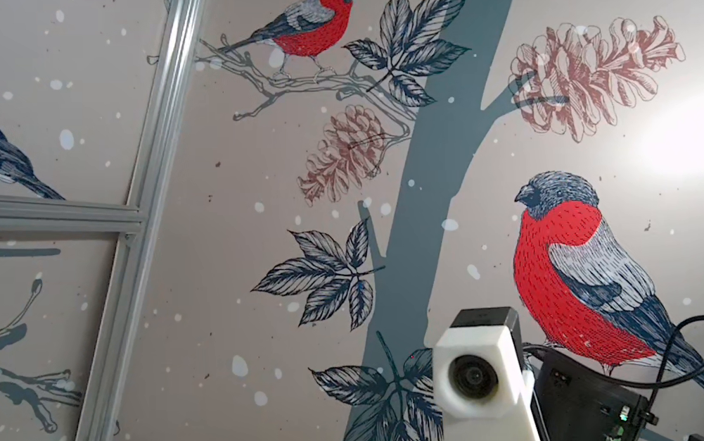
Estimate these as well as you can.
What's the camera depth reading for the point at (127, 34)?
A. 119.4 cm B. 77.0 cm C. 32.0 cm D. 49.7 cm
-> B
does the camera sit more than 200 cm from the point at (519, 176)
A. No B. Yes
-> A
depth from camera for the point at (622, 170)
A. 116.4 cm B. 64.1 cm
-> B
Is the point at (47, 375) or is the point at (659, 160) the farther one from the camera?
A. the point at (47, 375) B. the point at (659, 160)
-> A
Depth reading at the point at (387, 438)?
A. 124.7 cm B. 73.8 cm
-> B
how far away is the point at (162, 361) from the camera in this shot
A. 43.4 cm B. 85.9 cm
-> B
